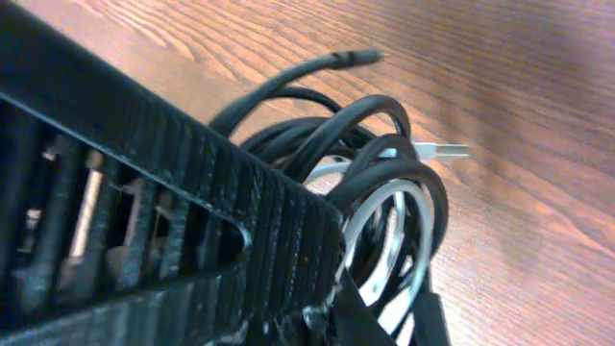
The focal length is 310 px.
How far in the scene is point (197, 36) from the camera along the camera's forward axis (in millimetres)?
399

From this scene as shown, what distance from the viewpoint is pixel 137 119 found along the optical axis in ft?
0.122

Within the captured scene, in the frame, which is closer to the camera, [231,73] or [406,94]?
[406,94]

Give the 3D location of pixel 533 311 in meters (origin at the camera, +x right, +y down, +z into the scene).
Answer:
(0.170, 0.104, 0.228)

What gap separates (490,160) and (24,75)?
0.285 m

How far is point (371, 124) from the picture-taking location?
0.968 ft

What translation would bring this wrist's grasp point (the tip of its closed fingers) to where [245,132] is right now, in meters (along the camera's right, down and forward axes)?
(-0.066, -0.079, 0.255)

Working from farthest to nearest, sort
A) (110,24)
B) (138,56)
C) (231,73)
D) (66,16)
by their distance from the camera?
1. (66,16)
2. (110,24)
3. (138,56)
4. (231,73)

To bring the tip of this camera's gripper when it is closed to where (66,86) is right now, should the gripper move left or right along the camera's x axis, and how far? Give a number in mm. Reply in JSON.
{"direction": "left", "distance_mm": 25}

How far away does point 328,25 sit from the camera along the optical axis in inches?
12.87

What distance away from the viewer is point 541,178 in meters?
0.237

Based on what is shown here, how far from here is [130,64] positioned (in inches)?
17.51

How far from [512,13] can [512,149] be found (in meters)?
0.116

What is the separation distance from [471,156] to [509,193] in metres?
0.041

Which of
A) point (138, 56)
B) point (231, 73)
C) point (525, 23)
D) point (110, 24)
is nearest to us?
point (525, 23)

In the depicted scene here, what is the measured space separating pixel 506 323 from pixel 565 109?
170 mm

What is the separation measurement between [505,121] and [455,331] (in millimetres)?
173

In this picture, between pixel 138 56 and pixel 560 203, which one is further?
pixel 138 56

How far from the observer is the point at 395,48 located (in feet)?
0.970

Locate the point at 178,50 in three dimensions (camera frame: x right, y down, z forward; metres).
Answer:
(-0.167, -0.160, 0.409)

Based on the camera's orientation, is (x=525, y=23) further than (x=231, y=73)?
No

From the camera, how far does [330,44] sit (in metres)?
0.323

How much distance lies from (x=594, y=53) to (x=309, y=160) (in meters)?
0.267

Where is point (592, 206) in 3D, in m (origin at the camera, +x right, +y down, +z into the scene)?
(0.208, 0.025, 0.223)

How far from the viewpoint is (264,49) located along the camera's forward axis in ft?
1.163

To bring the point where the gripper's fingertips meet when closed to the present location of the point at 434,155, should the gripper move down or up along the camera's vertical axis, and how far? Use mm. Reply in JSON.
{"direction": "up", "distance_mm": 49}

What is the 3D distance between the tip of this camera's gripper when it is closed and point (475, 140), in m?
0.226
